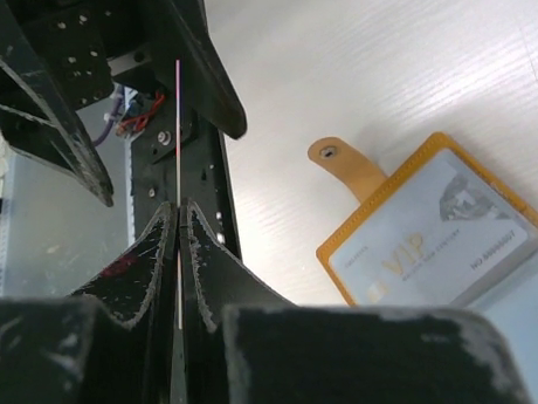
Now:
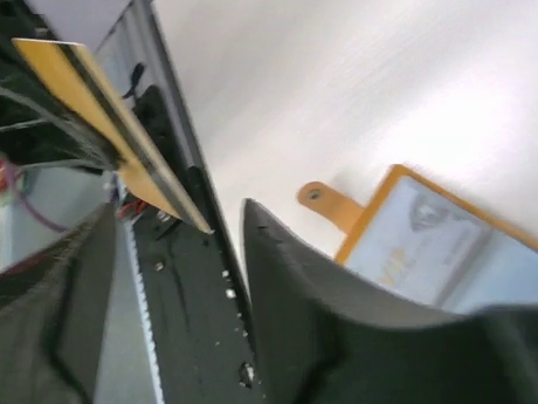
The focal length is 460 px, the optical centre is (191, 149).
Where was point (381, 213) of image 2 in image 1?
[407, 188]
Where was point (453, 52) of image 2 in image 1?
out of view
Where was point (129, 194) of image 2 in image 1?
[134, 105]
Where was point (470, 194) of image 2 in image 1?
[526, 189]
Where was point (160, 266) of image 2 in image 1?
[153, 193]
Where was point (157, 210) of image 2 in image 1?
[159, 130]
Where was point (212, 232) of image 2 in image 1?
[211, 167]
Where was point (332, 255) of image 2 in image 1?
[339, 223]
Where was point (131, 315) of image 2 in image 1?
[119, 235]
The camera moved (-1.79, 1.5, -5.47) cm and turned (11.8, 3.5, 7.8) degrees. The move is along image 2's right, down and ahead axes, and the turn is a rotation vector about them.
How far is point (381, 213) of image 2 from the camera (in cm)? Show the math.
Same point in image 1: (407, 188)
Lens distortion: small
Without the rotation = (407, 188) rotated by (-11.8, -3.5, -7.8) degrees = (390, 255)
Parallax in y = 255 - 213 = 42 px
Pixels from centre = 255 - 149 = 106 px
Depth = (focal length · move down - pixels from centre · move ahead) / parallax = (460 · 1.5 - 106 · (-5.47)) / 42 = (690 - (-579.82)) / 42 = 1269.82 / 42 = 30.2 cm
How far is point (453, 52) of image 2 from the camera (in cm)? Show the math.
Same point in image 1: out of view, so can't triangulate
Estimated depth ≈ 30.0 cm
